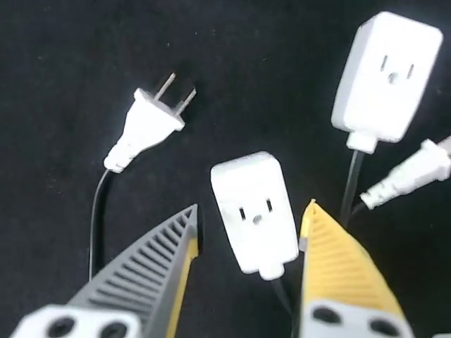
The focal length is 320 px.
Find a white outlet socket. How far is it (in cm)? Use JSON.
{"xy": [395, 48], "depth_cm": 13.0}
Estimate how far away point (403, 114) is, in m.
0.13
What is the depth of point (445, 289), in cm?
16.3
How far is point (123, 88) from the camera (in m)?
0.15
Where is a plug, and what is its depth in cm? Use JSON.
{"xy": [248, 183], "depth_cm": 13.3}
